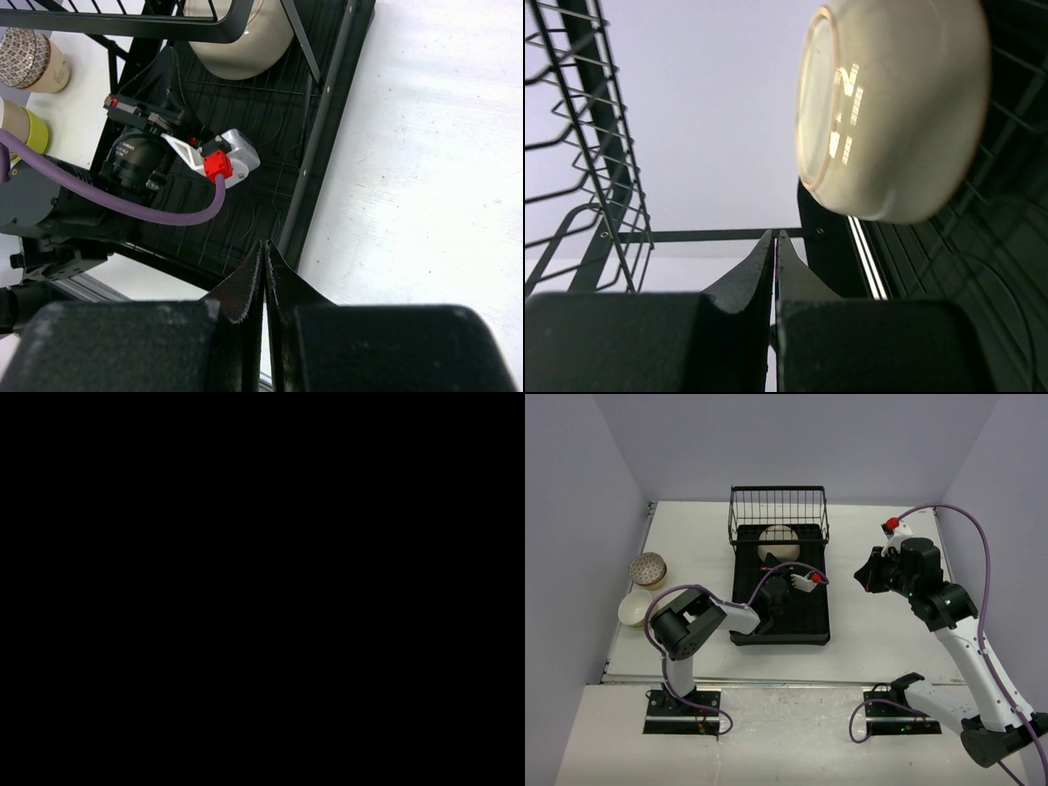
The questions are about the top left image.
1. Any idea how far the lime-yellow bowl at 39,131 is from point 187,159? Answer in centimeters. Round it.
Around 49 centimeters, point to point.
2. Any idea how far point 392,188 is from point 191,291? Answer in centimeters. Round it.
Around 31 centimeters, point to point.
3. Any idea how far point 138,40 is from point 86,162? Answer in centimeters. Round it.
Around 26 centimeters, point to point.
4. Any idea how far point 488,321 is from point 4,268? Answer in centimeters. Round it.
Around 47 centimeters, point to point.
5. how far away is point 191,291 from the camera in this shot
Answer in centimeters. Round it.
About 47 centimeters.
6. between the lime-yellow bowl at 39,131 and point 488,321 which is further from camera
The lime-yellow bowl at 39,131 is further away.
